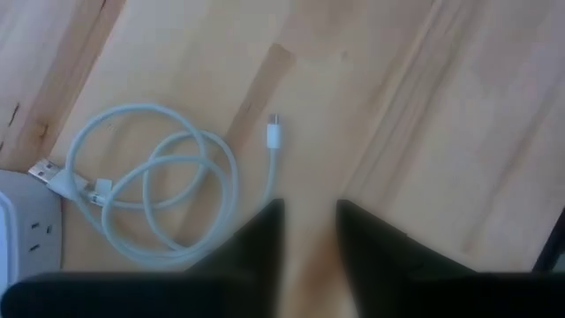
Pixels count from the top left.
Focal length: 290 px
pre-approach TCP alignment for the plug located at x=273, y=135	2 cm to the left / 0 cm up.
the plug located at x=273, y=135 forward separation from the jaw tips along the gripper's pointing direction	10 cm.
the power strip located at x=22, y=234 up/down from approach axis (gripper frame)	3 cm down.
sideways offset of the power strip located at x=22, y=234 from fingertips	15 cm to the left.
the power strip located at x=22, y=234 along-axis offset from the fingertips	3 cm.
